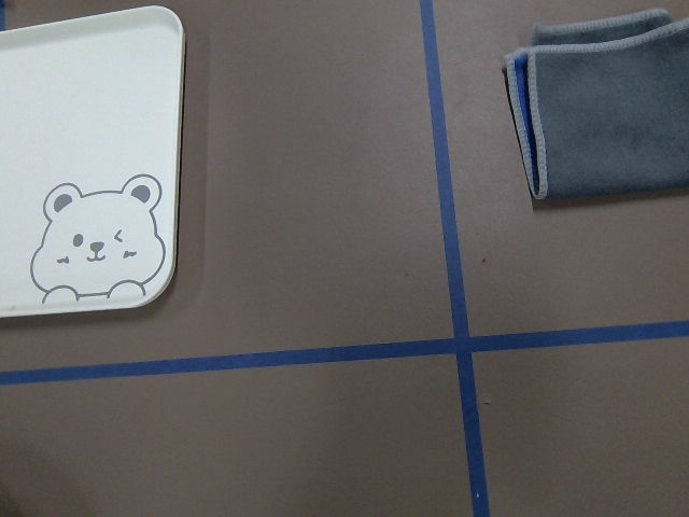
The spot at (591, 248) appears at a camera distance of 33.6 cm.
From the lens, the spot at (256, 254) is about 37.3 cm away.
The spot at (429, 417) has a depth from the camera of 32.6 cm.
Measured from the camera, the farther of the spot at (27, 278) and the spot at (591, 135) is the spot at (27, 278).
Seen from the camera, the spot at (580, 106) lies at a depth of 35.0 cm.
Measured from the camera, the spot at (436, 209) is 35.9 cm away.
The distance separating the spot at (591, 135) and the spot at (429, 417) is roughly 22.2 cm.
